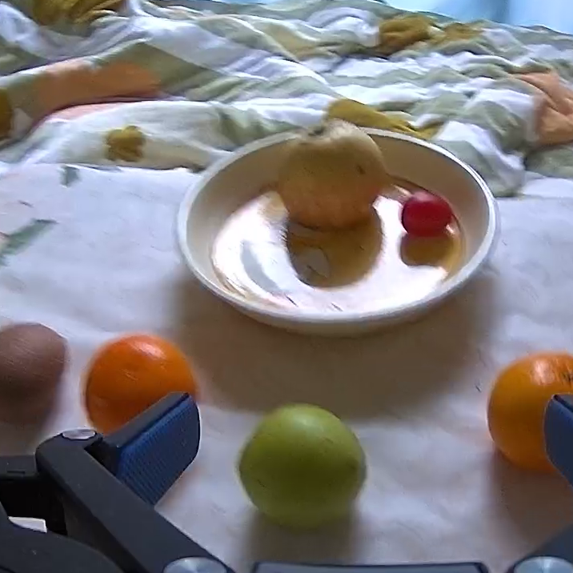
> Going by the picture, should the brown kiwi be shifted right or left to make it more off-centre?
left
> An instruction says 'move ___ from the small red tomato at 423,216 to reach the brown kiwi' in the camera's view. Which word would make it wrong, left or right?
right
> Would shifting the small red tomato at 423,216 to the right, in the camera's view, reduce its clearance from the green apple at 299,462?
no
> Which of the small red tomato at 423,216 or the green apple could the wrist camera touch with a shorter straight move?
the green apple
